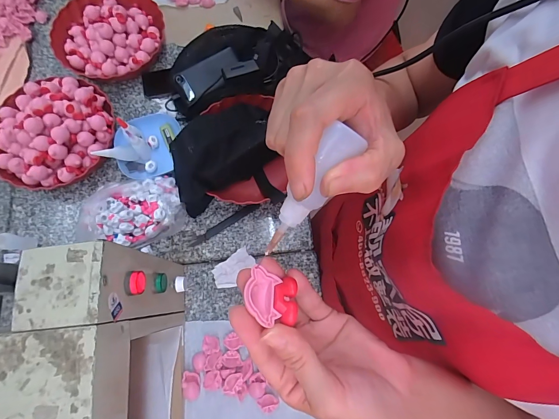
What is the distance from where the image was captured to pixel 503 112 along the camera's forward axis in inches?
7.79

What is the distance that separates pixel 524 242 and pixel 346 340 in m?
0.13

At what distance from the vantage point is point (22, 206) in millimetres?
623

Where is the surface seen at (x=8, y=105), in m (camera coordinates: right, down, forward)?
(-0.554, -0.213, 0.626)

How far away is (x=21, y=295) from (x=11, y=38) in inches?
29.74

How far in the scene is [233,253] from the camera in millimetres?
596

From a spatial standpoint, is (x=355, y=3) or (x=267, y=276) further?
(x=355, y=3)

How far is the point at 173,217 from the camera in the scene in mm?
560

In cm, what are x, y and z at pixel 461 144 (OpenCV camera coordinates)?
(11.8, -4.2, 19.9)

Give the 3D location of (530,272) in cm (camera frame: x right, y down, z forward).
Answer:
(15.2, 3.8, 18.5)

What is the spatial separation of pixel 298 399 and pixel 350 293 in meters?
0.23

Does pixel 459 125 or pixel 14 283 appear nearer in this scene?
pixel 459 125

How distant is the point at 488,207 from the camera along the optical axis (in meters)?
0.21

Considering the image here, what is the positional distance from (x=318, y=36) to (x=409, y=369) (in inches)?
30.77

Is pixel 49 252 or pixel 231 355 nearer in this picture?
pixel 49 252

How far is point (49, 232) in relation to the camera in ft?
2.00

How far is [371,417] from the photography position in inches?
7.01

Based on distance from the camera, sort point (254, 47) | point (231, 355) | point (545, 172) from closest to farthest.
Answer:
1. point (545, 172)
2. point (231, 355)
3. point (254, 47)

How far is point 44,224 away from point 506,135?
29.45 inches

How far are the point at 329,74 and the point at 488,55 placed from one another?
5.10 inches

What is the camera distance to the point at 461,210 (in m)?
0.22

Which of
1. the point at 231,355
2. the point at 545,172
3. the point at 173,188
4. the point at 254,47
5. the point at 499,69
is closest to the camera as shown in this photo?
the point at 545,172

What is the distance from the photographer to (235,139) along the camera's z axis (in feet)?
1.82
